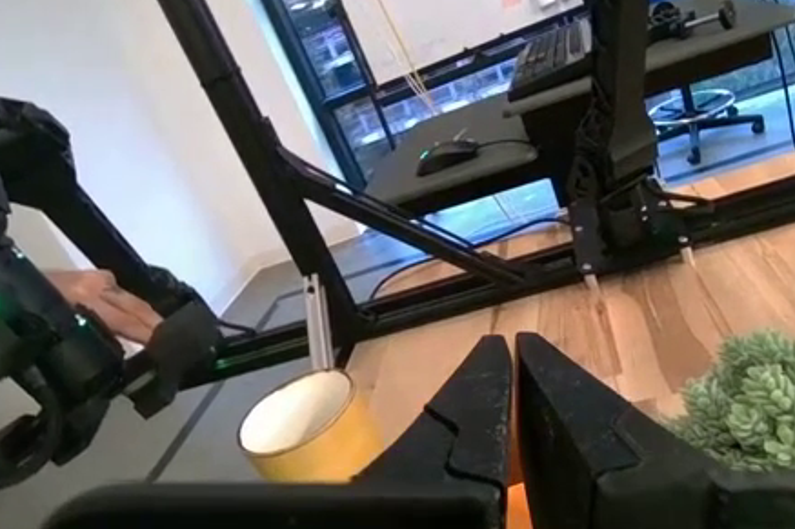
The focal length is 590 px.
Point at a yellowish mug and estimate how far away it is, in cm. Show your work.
Location: (310, 439)
Edges: (256, 467), (365, 404)
Size in the image = sqrt((365 - 256)**2 + (467 - 404)**2) = 126 px
True size ~ 8.4 cm
Distance from the camera = focal length * true size / size in the image = 590 * 8.4 / 126 = 39.3 cm
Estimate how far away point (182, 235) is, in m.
3.266
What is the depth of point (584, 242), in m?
0.697
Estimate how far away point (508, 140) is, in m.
1.056
